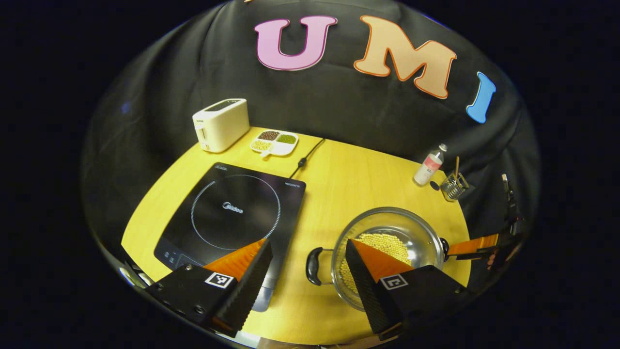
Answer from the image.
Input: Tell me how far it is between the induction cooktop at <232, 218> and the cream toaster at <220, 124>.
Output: 33.8 centimetres
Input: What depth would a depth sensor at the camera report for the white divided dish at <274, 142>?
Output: 52.8 centimetres
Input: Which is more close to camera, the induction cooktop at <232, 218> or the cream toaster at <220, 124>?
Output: The induction cooktop
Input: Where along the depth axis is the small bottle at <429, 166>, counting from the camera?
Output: 39.3 centimetres
